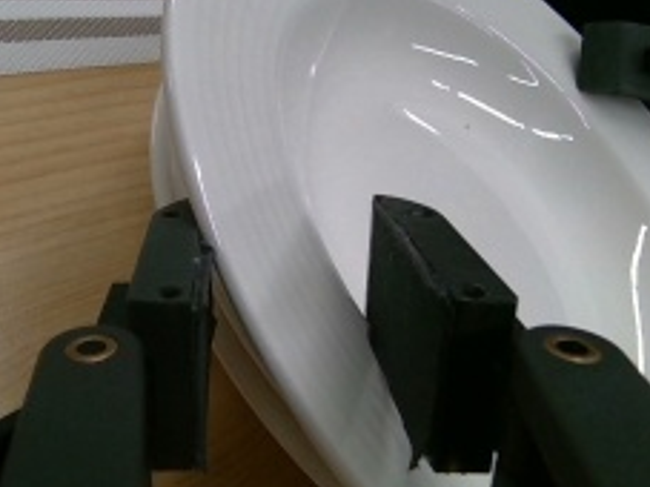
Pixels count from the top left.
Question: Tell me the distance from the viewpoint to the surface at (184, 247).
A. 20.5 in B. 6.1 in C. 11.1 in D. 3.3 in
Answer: D

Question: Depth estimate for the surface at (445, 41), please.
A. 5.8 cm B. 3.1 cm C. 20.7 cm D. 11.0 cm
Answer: C

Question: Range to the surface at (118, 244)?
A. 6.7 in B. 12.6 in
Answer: A

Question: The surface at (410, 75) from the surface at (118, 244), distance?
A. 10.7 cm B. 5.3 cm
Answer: A

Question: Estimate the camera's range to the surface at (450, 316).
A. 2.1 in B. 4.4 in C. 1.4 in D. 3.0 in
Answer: D

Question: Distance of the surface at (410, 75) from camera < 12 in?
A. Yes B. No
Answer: A

